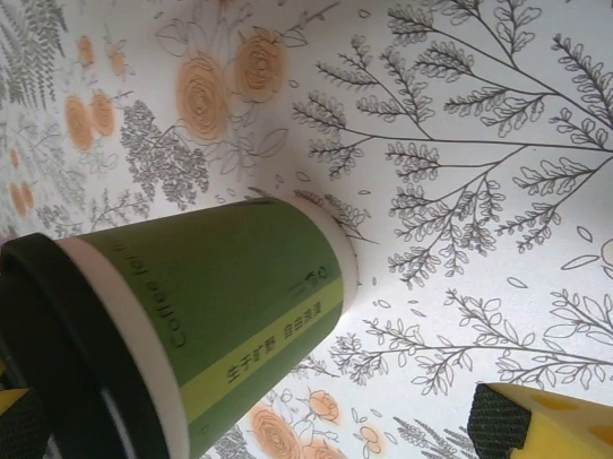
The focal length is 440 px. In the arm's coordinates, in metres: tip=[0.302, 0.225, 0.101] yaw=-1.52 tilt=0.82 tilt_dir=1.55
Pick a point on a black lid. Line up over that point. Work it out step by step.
Black lid: at (45, 322)
Where the gripper would land: (448, 271)
Offset right in the image ≈ -0.045 m
Offset up in the image ≈ 0.012 m (measured in the arm's xy plane; from this camera angle, the point appears below the landing spot)
Image right, in the arm's axes = (cos(yaw), sin(yaw)) = (cos(-1.52), sin(-1.52)) = (0.051, -0.999)
Image up, in the arm's axes = (-sin(yaw), cos(yaw)) = (0.999, 0.051)
Move = offset right × image right + offset up × image up = -0.045 × (0.051, -0.999) + 0.012 × (0.999, 0.051) = (0.010, 0.046) m
New position = tip + move = (0.302, 0.225) + (0.010, 0.046) = (0.312, 0.271) m
Length of the move = √(0.010² + 0.046²) = 0.047 m
Lined up already (within 0.02 m)? 0.047 ≥ 0.02, so no
